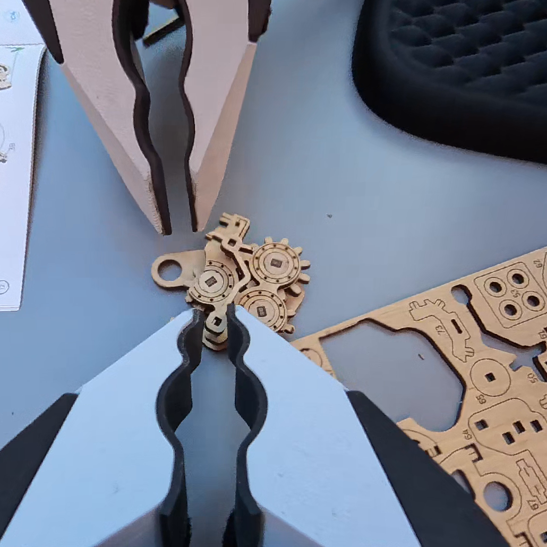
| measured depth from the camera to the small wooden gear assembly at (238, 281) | 174 mm |
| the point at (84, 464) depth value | 69 mm |
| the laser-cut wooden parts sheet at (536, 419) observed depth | 169 mm |
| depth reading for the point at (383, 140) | 231 mm |
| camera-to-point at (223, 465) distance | 146 mm |
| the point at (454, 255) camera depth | 204 mm |
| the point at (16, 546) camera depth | 54 mm |
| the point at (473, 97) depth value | 224 mm |
